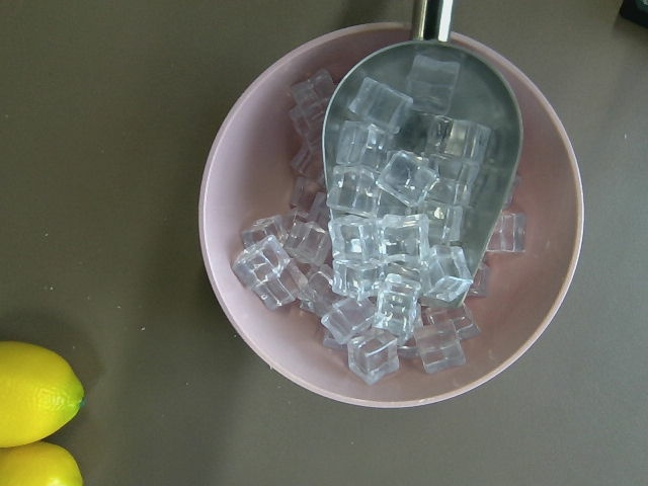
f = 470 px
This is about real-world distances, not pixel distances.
Point (325, 238) and point (568, 352) are twenty-one centimetres apart.
The estimated depth of point (568, 352) from the camera is thirty-five centimetres.
The depth at point (221, 337) is thirty-five centimetres.
